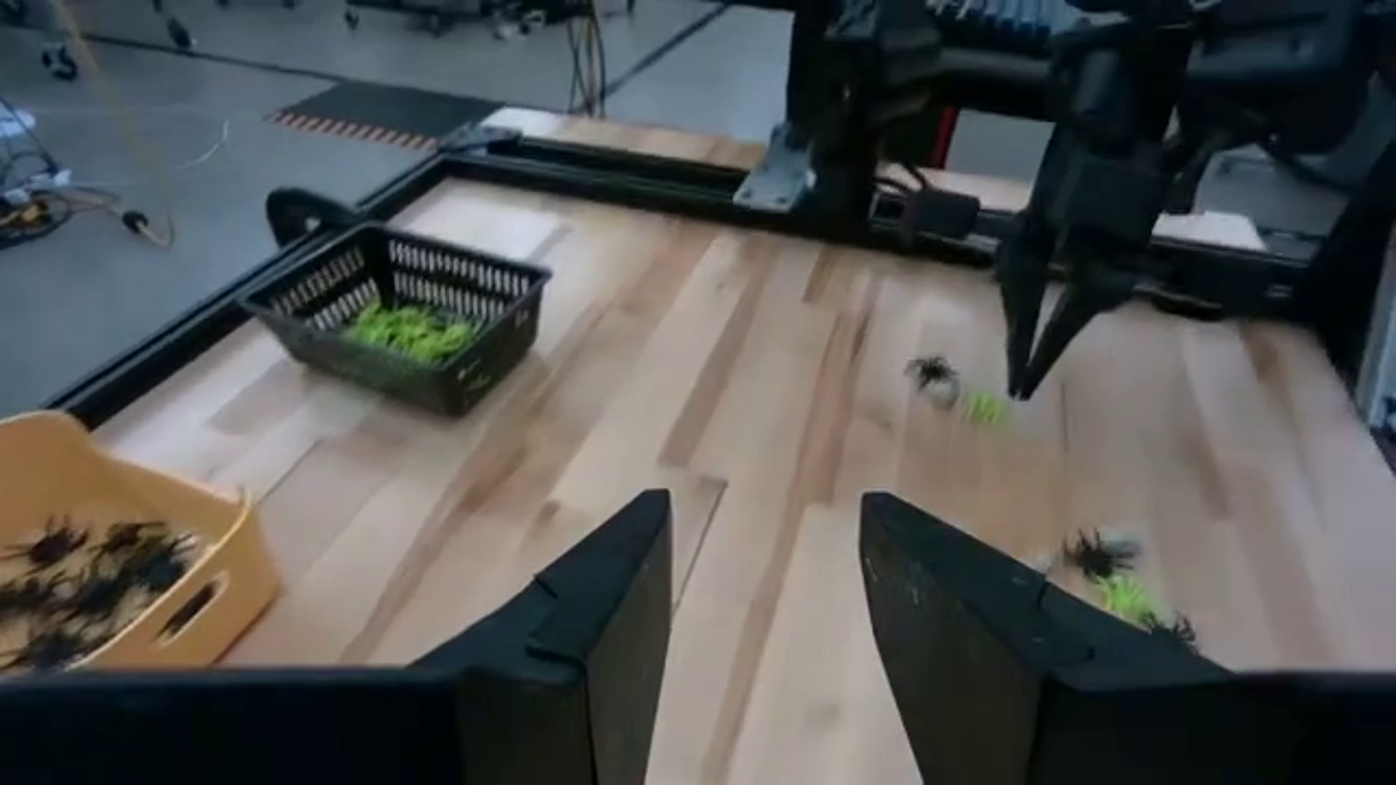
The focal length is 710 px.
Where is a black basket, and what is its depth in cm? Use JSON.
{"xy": [384, 264], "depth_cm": 49.4}
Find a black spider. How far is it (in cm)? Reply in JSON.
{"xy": [1098, 557], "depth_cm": 35.2}
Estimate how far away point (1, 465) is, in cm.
32.5
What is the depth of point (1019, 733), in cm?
6.3
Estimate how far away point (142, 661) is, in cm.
26.1
